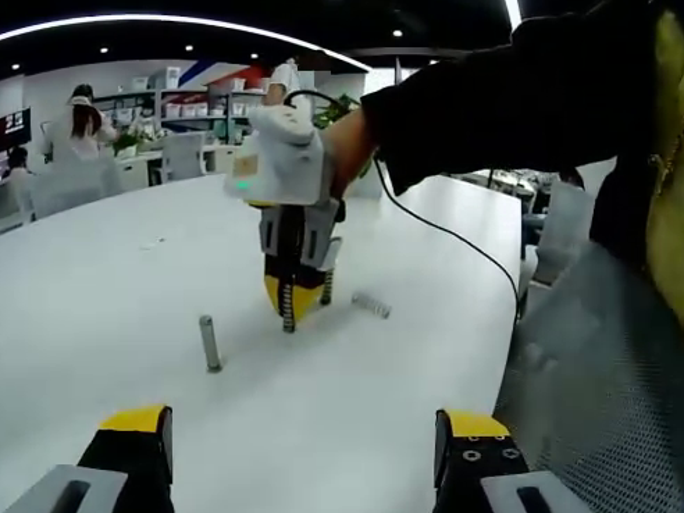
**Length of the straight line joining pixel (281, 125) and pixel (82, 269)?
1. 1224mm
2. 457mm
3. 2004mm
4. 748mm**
2.

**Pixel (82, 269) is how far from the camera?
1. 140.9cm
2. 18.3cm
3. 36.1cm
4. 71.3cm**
3.

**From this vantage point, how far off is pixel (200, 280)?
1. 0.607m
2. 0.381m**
2.

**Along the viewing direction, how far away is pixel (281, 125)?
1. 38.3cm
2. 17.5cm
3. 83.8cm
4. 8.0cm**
2.

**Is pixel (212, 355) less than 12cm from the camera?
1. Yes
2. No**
2.

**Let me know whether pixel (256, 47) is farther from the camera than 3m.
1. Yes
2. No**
1.

